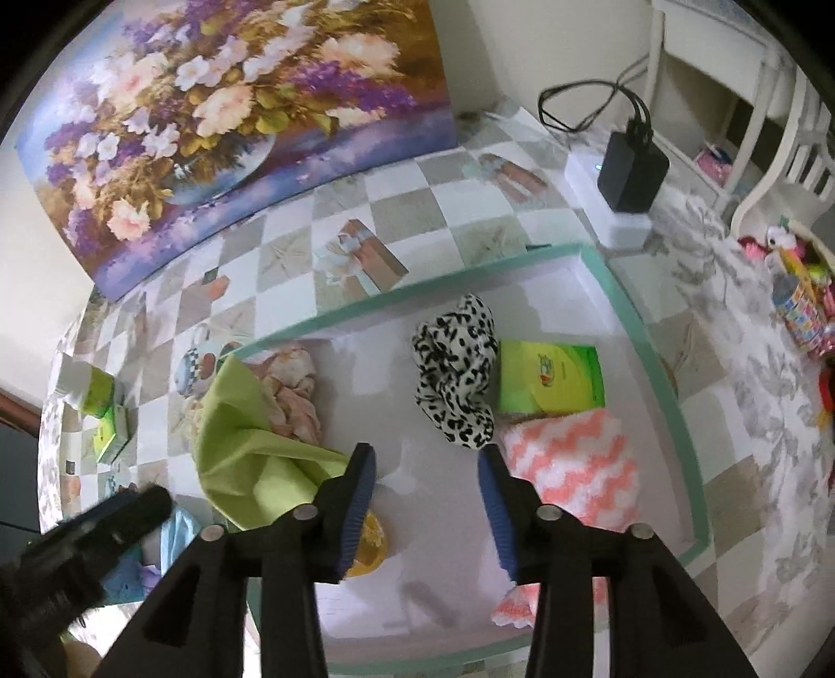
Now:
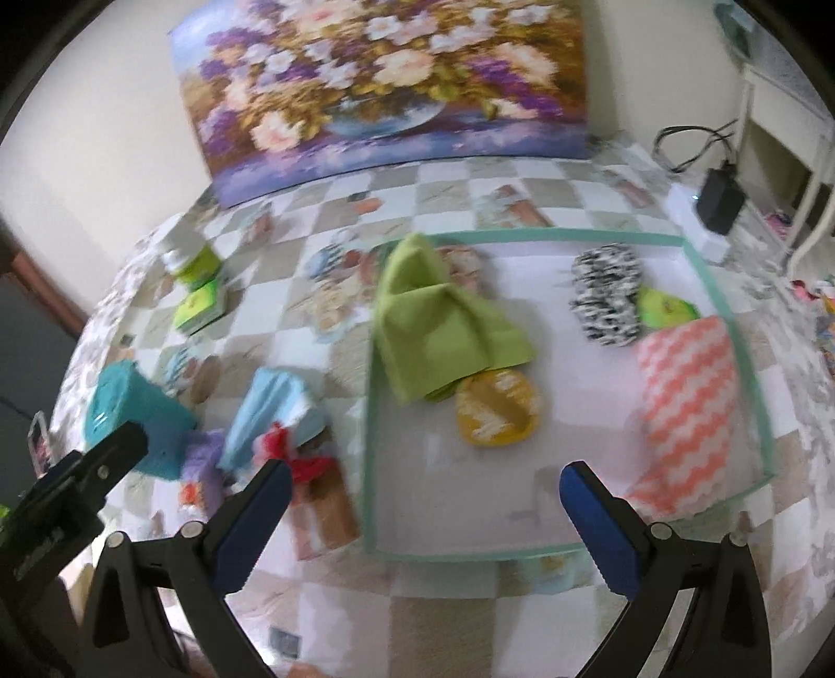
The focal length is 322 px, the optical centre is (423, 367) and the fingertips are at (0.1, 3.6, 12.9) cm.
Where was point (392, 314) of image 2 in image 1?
[211, 479]
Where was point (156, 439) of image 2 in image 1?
[115, 577]
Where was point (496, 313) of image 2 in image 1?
[317, 445]
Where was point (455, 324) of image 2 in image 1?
[276, 471]
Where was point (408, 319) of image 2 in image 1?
[229, 479]
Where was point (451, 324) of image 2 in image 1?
[271, 471]
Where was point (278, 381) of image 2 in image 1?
[176, 519]
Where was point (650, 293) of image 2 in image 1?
[521, 353]
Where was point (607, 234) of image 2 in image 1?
[465, 276]
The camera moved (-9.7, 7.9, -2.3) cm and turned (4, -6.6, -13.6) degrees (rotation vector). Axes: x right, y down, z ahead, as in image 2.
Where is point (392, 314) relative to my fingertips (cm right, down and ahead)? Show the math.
In image 1: (211, 479)
Lens distortion: too large to triangulate
Depth: about 17.7 cm
Right of the camera = (x - centre x) * depth / focal length = (392 - 423) * 17.7 / 322 = -1.7 cm
Down from the camera = (y - centre y) * depth / focal length = (314 - 367) * 17.7 / 322 = -2.9 cm
From the fingertips = (right, down, depth) - fingertips = (-1.7, -2.9, 17.7) - (0.1, 3.6, 12.9) = (-1.8, -6.5, 4.8) cm
If I closed now, would that point be between the fingertips? no
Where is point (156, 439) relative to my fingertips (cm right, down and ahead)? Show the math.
In image 1: (115, 577)
Lens distortion: too large to triangulate
Depth: about 18.9 cm
Right of the camera: about -21.6 cm
Down from the camera: about 5.9 cm
From the fingertips = (right, down, depth) - fingertips = (-21.6, 5.9, 18.9) - (0.1, 3.6, 12.9) = (-21.7, 2.3, 6.0) cm
If I closed now, would that point be between the fingertips? no
